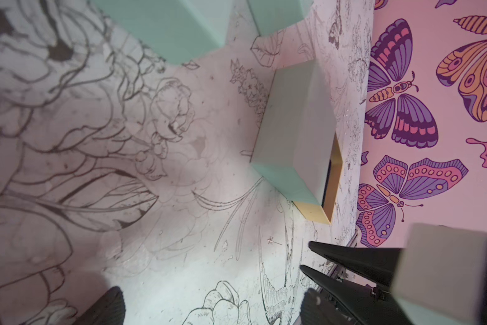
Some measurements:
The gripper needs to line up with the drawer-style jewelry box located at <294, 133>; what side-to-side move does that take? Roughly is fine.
right by 6 centimeters

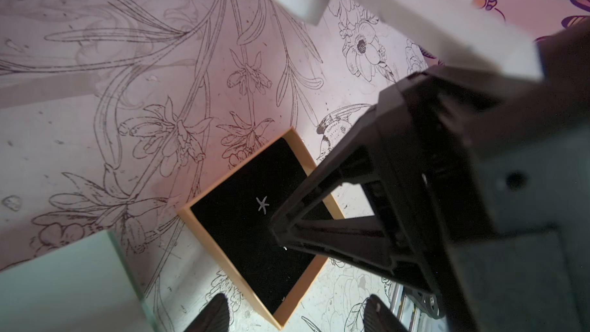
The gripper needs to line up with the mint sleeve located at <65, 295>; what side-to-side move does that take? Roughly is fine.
left by 8 centimeters

